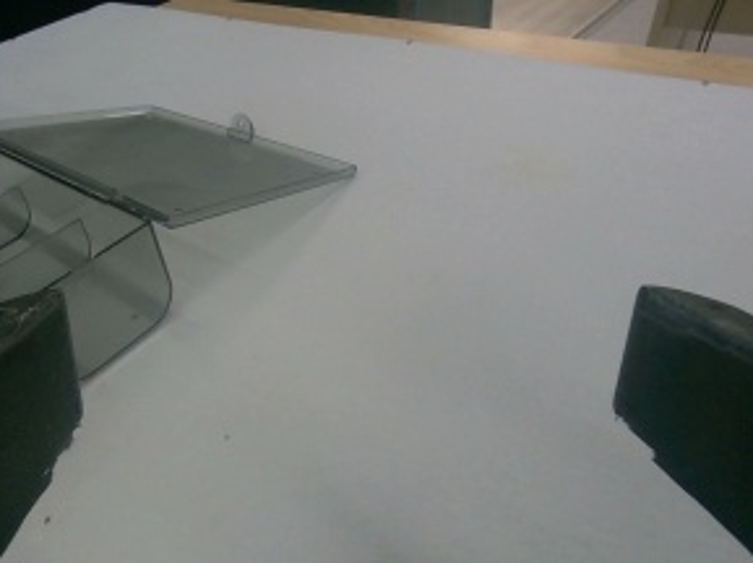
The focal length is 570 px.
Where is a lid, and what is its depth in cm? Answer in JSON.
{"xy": [178, 168], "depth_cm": 32.9}
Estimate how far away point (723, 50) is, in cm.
119.3
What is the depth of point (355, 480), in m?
0.174
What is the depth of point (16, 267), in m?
0.271
